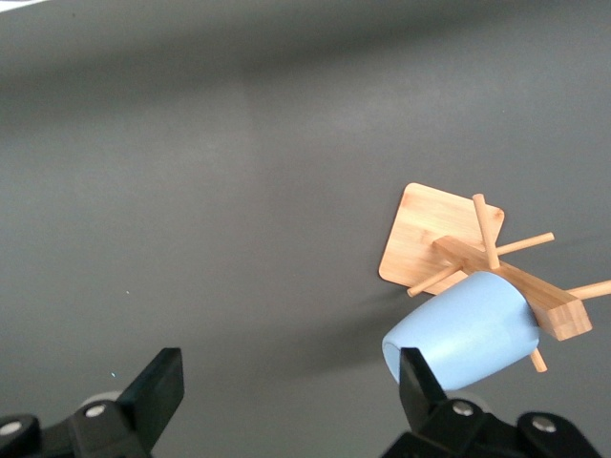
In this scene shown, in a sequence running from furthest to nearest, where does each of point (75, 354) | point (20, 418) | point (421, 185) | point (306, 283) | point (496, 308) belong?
1. point (75, 354)
2. point (306, 283)
3. point (421, 185)
4. point (496, 308)
5. point (20, 418)

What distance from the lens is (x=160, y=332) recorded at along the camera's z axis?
0.646 m

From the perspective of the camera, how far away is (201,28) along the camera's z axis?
586 mm

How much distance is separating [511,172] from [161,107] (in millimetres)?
570

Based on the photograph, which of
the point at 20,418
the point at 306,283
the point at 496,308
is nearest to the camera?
the point at 20,418

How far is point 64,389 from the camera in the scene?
0.672 metres

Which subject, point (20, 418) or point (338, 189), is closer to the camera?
point (20, 418)

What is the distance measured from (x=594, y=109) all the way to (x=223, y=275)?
637 millimetres

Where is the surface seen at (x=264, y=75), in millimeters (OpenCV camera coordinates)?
(-69, -246, 587)

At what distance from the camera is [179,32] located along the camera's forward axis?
58.9cm

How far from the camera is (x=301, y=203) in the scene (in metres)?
0.604

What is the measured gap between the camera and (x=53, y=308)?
2.154ft

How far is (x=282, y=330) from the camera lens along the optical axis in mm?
630

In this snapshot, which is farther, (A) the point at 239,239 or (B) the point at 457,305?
(A) the point at 239,239

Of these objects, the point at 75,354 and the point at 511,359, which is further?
the point at 75,354

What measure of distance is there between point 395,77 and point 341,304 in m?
0.373

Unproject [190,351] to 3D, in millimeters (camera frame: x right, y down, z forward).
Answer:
(-206, 213, 646)

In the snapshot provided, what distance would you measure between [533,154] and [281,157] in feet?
1.293

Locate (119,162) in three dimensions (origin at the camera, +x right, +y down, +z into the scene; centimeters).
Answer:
(-31.7, -11.4, 61.9)

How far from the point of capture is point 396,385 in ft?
2.050

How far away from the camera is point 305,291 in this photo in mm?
619

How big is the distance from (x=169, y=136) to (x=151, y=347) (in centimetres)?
36.9

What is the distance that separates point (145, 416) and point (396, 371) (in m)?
0.227
